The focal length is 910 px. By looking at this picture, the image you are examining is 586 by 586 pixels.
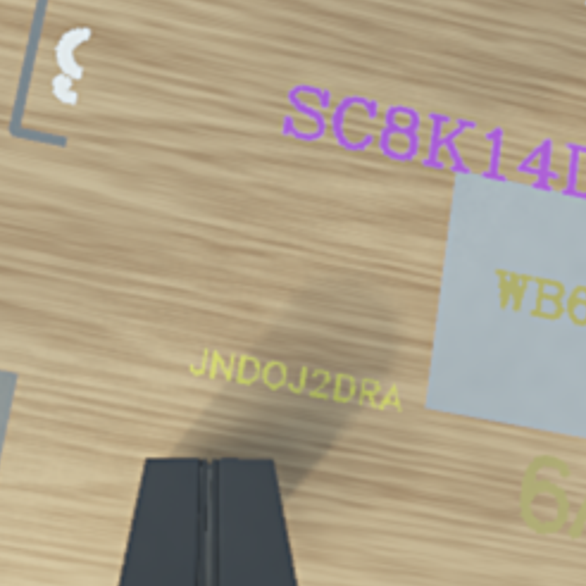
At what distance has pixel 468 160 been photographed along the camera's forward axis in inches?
11.91

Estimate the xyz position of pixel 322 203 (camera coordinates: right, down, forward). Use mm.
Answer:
(9, -28, 290)

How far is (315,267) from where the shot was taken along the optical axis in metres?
0.285

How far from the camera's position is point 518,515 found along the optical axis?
0.937ft

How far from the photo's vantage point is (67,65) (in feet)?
0.917

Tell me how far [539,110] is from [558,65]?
0.018 metres

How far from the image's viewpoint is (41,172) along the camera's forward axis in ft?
0.893

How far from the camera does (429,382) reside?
0.941 ft

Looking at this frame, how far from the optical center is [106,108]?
280 mm

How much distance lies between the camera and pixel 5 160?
0.887ft

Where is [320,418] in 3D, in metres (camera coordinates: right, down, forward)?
(0.008, 0.038, 0.278)

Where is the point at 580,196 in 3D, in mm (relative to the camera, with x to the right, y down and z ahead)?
(93, -31, 309)

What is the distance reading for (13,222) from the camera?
0.268 meters
